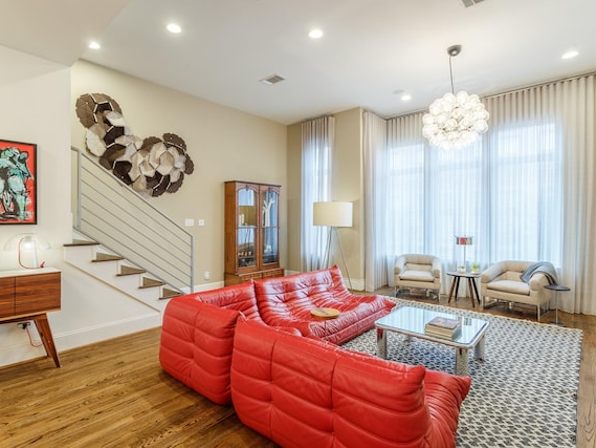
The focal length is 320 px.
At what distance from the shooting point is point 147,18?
128 inches

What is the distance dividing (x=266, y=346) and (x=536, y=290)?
3977 millimetres

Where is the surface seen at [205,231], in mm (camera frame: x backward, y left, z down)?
(-5614, 1614, 129)

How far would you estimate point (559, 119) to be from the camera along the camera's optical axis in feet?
15.6

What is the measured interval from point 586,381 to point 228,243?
4824 millimetres

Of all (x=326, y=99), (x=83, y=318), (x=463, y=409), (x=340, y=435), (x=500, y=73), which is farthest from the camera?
(x=326, y=99)

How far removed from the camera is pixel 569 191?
4680 millimetres

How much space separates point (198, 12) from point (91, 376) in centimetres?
353

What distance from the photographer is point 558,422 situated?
216cm

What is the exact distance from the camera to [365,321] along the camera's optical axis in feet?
11.9

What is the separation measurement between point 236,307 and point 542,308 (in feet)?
14.6

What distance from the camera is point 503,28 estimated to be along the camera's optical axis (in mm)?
3505

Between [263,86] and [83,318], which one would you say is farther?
[263,86]

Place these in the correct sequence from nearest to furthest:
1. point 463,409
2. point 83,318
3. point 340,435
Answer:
point 340,435 < point 463,409 < point 83,318

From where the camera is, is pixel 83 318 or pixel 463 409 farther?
pixel 83 318

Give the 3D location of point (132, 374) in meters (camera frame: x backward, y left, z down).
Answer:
(-2.79, 1.45, 1.31)

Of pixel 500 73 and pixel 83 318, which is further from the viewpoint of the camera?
pixel 500 73

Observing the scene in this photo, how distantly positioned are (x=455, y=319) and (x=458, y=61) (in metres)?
3.29

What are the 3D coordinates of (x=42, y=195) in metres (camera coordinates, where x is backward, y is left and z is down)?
(-3.16, 2.55, -0.28)

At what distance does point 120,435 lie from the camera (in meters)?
1.98

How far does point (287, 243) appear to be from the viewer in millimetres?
7129

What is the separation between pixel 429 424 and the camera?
1499 millimetres

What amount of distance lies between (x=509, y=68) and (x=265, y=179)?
4.36 meters
